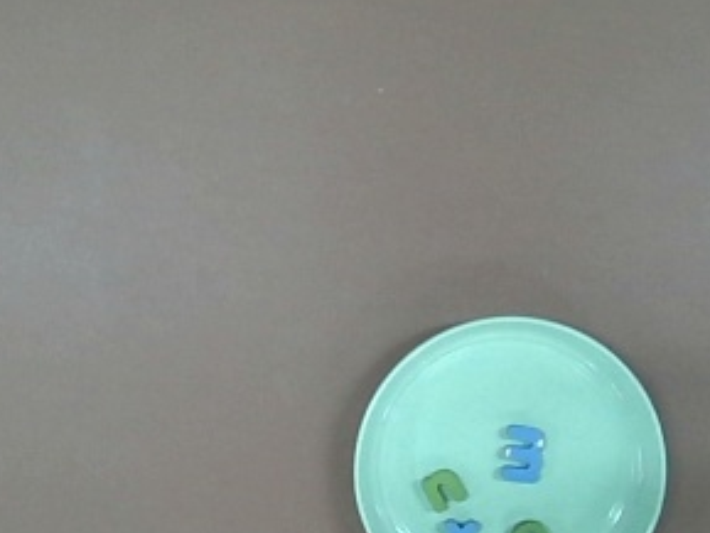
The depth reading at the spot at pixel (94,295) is 25 in.
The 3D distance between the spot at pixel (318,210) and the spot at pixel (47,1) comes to 9 in.
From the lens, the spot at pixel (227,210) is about 25 in away.
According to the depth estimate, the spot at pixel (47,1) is 25 in from the camera.
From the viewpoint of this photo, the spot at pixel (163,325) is 25 in away.
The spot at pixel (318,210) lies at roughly 25 in from the camera.
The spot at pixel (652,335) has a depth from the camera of 25 in.
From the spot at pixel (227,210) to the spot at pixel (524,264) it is 8 in.
